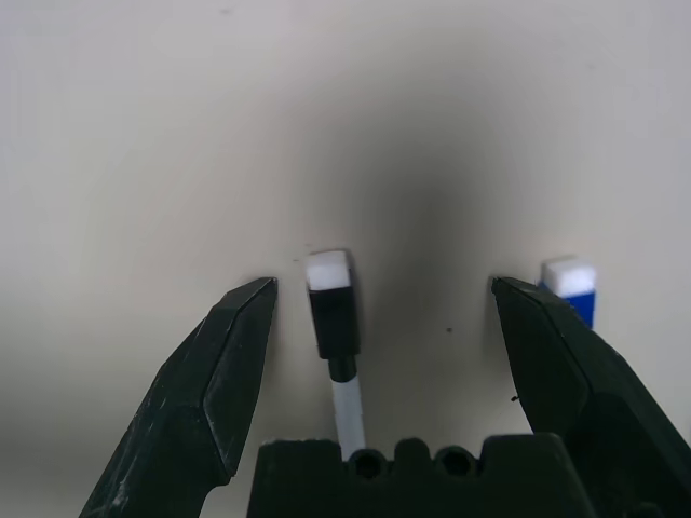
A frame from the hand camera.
Input: Tell me the distance from the viewpoint to the black-capped pen at (x=332, y=314). Use cm.
Output: ~12.3 centimetres.
Input: For this image, determine the depth of point (x=15, y=370). Use cm.
Output: ~13.5 centimetres.
Input: What is the depth value of point (x=245, y=66)? Use cm.
Output: ~10.1 centimetres.
Input: Tell me how far into the scene point (x=124, y=62) sits, measured from the camera. Use cm.
Output: ~9.9 centimetres.
Input: Quick one: depth of point (x=42, y=189)? Use cm.
Output: ~11.1 centimetres.
Input: how much further is point (x=363, y=292) than point (x=99, y=87) from the cam
Use cm.
Output: ~2.9 centimetres.
Input: Judging from the image, how far is the black-capped pen at (x=332, y=314) from point (x=124, y=62)? Use cm.
Output: ~8.2 centimetres.
